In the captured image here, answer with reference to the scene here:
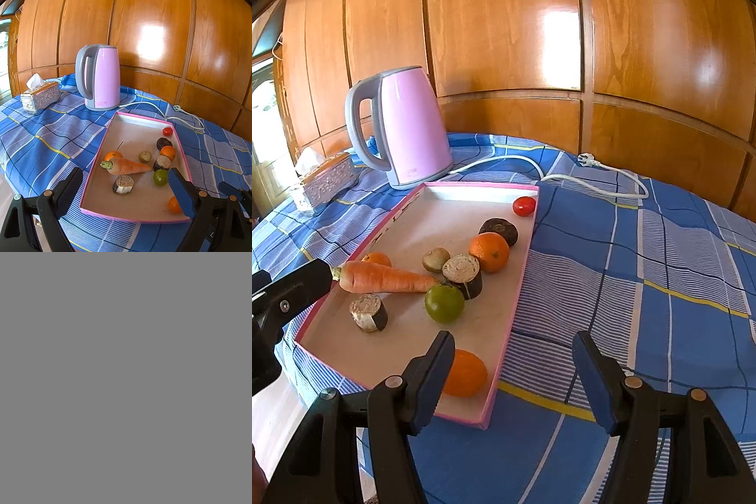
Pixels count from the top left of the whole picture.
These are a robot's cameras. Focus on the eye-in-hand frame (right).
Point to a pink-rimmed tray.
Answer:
(514, 294)

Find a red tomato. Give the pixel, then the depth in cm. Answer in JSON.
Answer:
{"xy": [524, 205], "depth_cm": 30.2}

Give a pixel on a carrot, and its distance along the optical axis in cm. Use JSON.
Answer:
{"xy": [384, 278], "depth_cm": 19.3}

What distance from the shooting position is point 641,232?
0.283m

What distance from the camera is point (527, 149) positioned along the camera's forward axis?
0.497m

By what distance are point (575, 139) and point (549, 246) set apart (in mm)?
320

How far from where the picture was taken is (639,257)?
9.84 inches

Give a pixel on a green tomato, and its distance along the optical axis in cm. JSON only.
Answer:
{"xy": [443, 303], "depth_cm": 18.1}

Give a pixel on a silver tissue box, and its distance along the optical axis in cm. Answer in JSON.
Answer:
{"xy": [326, 180], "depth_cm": 43.9}

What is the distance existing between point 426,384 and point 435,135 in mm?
431

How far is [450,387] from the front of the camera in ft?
0.432

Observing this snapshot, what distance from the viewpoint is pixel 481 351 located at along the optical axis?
17.3cm

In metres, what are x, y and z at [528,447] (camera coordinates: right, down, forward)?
(0.015, 0.124, 0.115)

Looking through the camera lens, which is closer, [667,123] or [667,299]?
[667,299]

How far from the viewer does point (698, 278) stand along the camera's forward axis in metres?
0.216

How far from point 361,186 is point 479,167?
0.310 m

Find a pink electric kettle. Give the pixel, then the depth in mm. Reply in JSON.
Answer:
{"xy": [406, 128], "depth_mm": 356}

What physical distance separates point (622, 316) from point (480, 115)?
1.725 ft

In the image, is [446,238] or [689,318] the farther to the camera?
[446,238]

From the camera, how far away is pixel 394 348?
0.571 feet

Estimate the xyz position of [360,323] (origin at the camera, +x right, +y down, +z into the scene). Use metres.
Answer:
(-0.127, 0.059, 0.175)

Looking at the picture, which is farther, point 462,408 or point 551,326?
point 551,326

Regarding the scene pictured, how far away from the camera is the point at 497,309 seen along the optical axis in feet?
0.667
